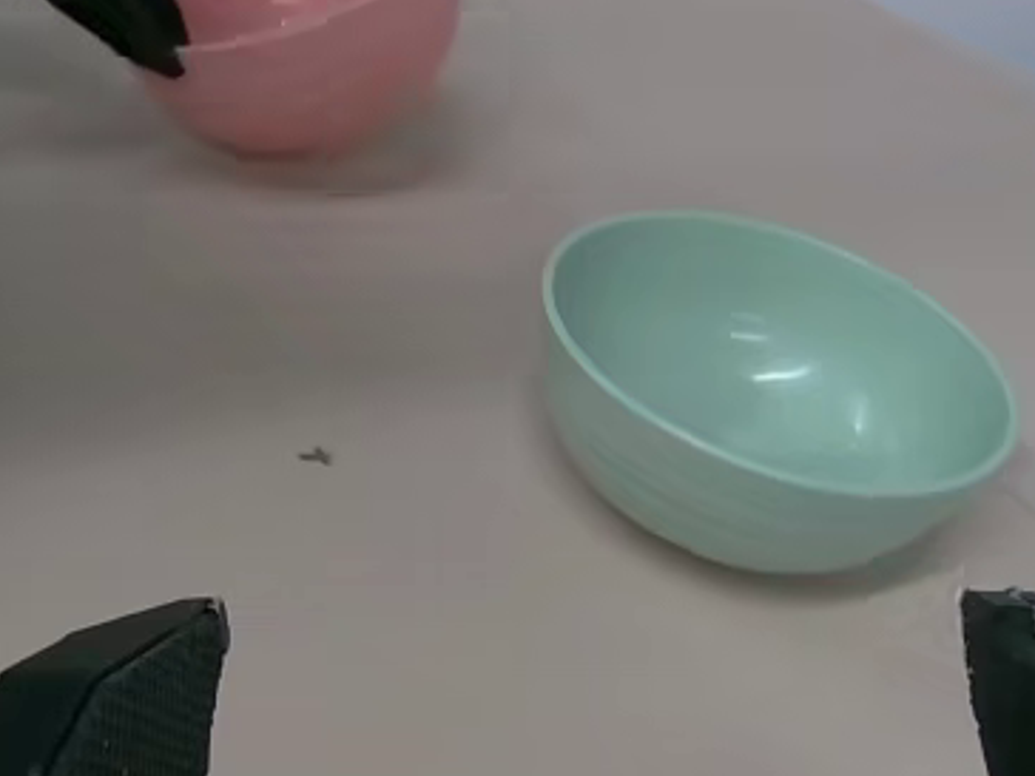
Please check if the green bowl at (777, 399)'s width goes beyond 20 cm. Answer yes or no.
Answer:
No.
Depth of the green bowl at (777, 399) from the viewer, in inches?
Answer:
13.2 in.
